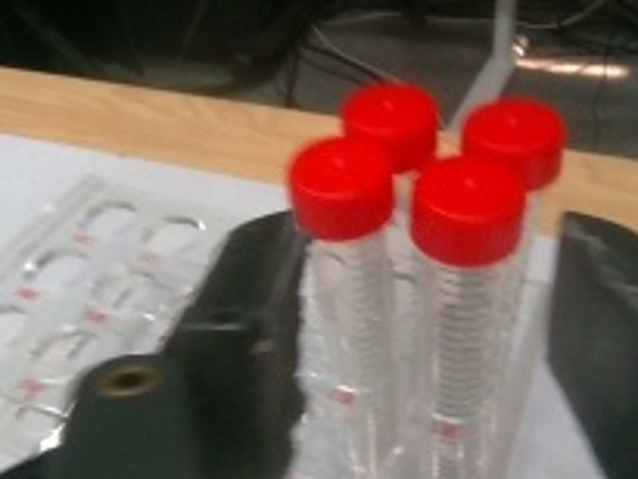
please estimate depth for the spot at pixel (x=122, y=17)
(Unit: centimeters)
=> Approximately 148.3 cm.
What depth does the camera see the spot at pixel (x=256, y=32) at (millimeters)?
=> It's 1624 mm away.
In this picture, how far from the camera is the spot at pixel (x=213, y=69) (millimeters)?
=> About 1621 mm.
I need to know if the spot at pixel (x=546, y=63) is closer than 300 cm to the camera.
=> yes
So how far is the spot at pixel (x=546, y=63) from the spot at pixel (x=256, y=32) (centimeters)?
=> 71.4 cm or so.
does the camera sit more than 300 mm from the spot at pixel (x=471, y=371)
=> no
